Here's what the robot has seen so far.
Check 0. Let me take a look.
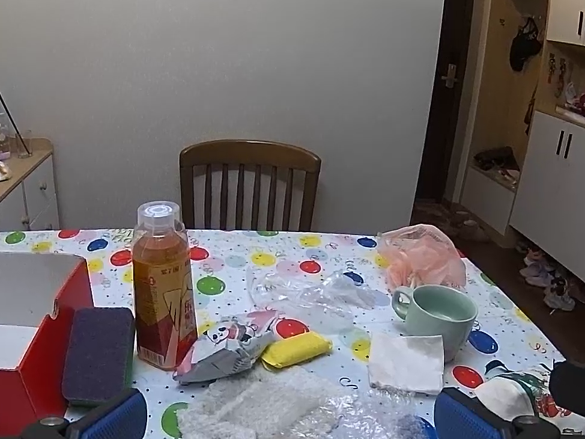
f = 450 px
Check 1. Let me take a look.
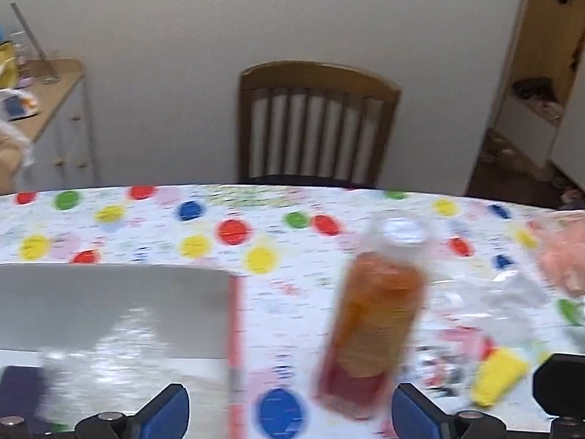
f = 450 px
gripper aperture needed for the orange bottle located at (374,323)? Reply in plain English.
The orange bottle located at (374,323): about 58mm.

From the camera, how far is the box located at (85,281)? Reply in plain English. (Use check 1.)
It's roughly 343mm from the lens.

